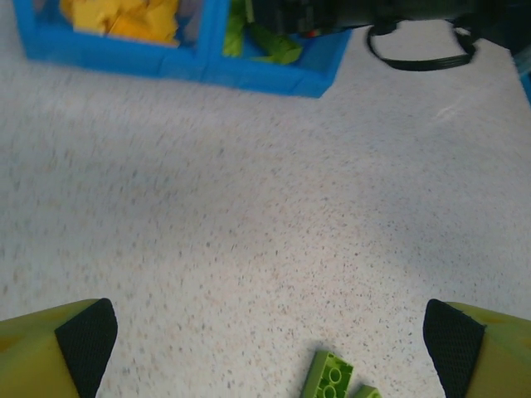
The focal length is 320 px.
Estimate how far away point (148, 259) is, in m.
0.29
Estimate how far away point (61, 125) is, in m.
0.29
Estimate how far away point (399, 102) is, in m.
0.52
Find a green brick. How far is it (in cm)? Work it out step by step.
Location: (330, 373)
Endpoints: (309, 373), (348, 383)
Span in the image = √((348 − 309)² + (383 − 373)²) = 40 px
Real span ≈ 3.8 cm
Distance = focal length × real span ÷ span in the image = 320 × 3.8 ÷ 40 = 30.4 cm
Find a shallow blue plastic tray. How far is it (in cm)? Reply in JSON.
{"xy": [48, 37], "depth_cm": 25.7}
